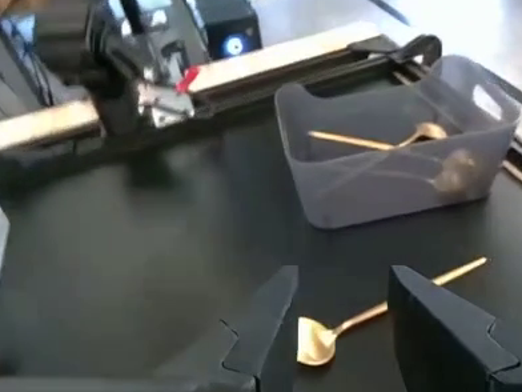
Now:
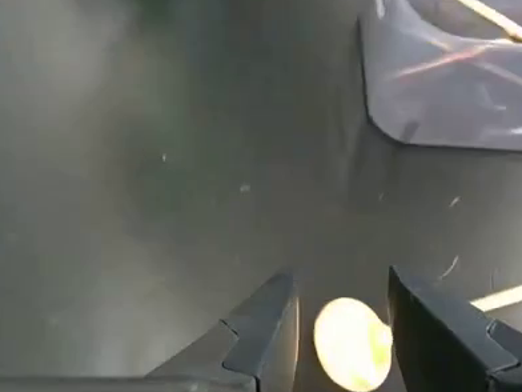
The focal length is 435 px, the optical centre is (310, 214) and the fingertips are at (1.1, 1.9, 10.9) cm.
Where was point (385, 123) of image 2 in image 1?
[315, 221]
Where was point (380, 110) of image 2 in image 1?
[310, 215]
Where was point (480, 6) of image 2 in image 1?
[363, 141]
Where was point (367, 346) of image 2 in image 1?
[308, 339]
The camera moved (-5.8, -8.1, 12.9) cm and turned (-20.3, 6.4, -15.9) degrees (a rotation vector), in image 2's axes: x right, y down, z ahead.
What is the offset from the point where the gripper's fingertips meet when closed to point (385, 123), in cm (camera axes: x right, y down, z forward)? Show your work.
Same point in image 1: (315, 221)
Lens distortion: small
With the camera's turn undone = (315, 221) rotated by (20.3, -6.4, 15.9) degrees = (285, 57)
Shift in x = 285 - 385 = -100 px
Pixels from centre = 285 - 310 = -25 px
Depth = (focal length × move right - pixels from centre × move ahead) / shift = (435 × (-5.8) - (-25) × 12.9) / (-100) = (-2523 - (-322.5)) / (-100) = -2200.5 / (-100) = 22.0 cm
Right of the camera = (x - centre x) × depth / focal length = (385 - 310) × 22.0 / 435 = 3.8 cm
Down from the camera = (y - centre y) × depth / focal length = (123 - 214) × 22.0 / 435 = -4.6 cm
From the fingertips = (right, down, depth) - fingertips = (3.8, -4.6, 22.0) - (1.1, 1.9, 10.9) = (2.7, -6.5, 11.1) cm
Between the fingers? no
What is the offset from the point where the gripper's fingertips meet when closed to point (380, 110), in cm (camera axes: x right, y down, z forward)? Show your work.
Same point in image 1: (310, 215)
Lens distortion: small
With the camera's turn undone = (310, 215) rotated by (20.3, -6.4, 15.9) degrees = (282, 49)
Shift in x = 282 - 380 = -98 px
Pixels from centre = 282 - 310 = -28 px
Depth = (focal length × move right - pixels from centre × move ahead) / shift = (435 × (-5.8) - (-28) × 12.9) / (-98) = (-2523 - (-361.2)) / (-98) = -2161.8 / (-98) = 22.1 cm
Right of the camera = (x - centre x) × depth / focal length = (380 - 310) × 22.1 / 435 = 3.6 cm
Down from the camera = (y - centre y) × depth / focal length = (110 - 214) × 22.1 / 435 = -5.3 cm
From the fingertips = (right, down, depth) - fingertips = (3.6, -5.3, 22.1) - (1.1, 1.9, 10.9) = (2.5, -7.2, 11.2) cm
Between the fingers? no
